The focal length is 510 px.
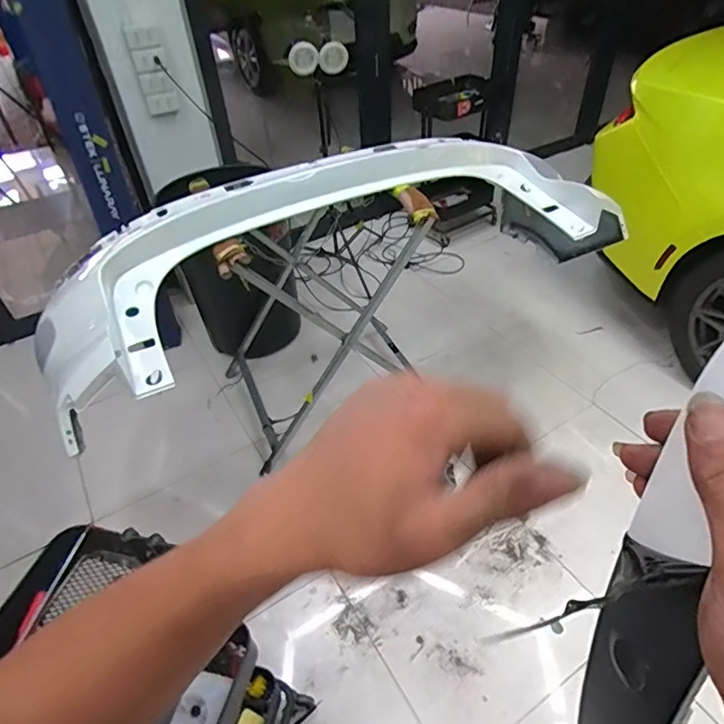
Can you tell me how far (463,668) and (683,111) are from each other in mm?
2235

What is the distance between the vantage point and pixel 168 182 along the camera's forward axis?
7.311 feet

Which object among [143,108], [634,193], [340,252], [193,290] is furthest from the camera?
[340,252]

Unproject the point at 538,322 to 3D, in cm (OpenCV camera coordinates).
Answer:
(86.1, -19.3, 249.0)

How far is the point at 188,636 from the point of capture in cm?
25.3

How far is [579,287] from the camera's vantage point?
2.392 metres

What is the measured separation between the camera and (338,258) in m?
2.911

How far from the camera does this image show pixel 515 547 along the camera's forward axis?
161.2cm

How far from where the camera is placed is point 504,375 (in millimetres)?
2504

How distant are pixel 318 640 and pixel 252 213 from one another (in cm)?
124.7

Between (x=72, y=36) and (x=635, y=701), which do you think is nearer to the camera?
(x=635, y=701)

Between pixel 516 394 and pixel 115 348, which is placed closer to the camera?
pixel 115 348

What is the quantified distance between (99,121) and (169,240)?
2.514 ft

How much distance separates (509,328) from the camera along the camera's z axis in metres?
2.527

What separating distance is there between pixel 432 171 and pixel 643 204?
1.047 m

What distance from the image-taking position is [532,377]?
2.473m

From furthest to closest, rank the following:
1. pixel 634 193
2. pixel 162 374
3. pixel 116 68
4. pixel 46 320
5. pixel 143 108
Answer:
pixel 634 193 → pixel 143 108 → pixel 116 68 → pixel 46 320 → pixel 162 374

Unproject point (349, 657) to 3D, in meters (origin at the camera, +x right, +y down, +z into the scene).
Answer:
(-0.036, 0.828, 1.426)

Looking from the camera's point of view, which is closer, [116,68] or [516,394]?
[116,68]

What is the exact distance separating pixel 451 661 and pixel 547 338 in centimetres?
156.4

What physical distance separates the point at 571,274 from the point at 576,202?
2.565 feet

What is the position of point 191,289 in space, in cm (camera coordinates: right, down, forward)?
(-81.4, -34.5, 243.6)

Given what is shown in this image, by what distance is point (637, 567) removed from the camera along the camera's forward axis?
0.248 metres
